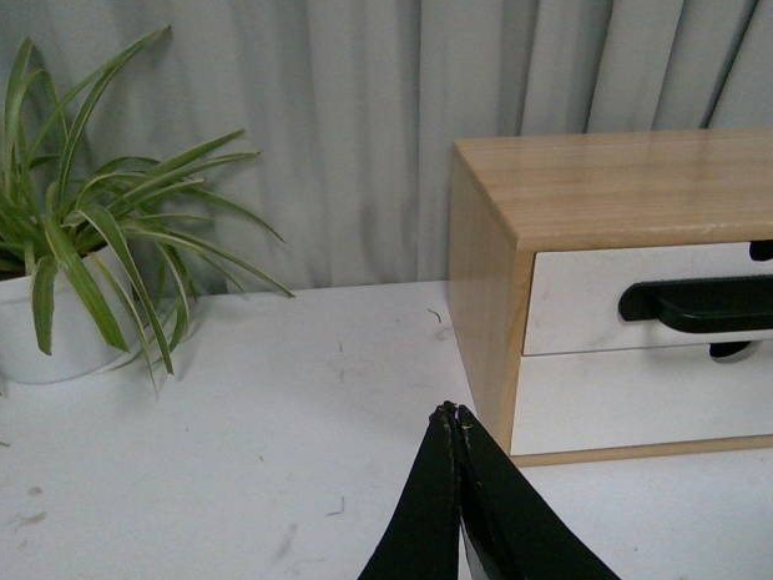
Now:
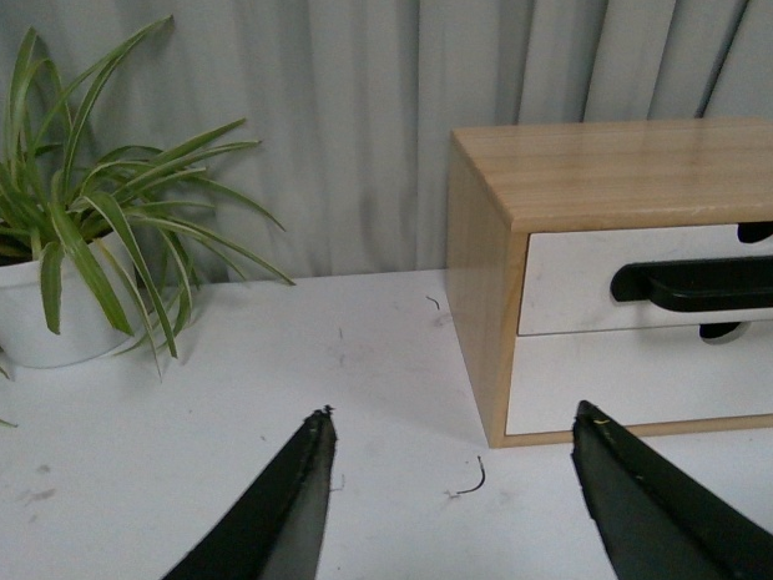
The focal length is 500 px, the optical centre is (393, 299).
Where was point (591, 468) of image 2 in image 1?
on the gripper
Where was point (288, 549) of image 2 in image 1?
on the gripper
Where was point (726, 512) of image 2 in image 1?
on the gripper
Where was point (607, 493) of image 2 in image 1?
on the gripper
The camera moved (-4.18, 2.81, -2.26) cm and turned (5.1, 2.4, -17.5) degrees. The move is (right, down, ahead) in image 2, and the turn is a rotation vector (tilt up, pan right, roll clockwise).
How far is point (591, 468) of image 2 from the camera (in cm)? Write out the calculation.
Match in image 1: it moves with the camera, so can't triangulate
Depth ≈ 9.1 cm
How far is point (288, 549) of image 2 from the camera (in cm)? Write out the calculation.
Match in image 1: it moves with the camera, so can't triangulate
Depth ≈ 7.1 cm
